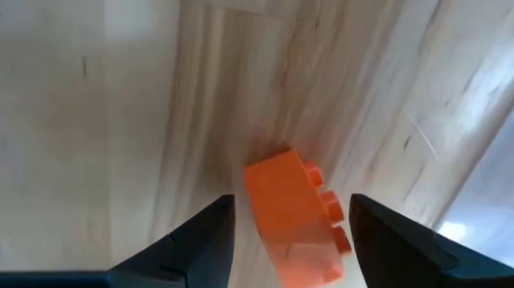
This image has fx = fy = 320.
Input: Estimate how far the wooden table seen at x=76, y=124 lies from the small orange plastic brick seen at x=295, y=230 in the physical scene.
1) 3 inches
2) 6 inches
Output: 1
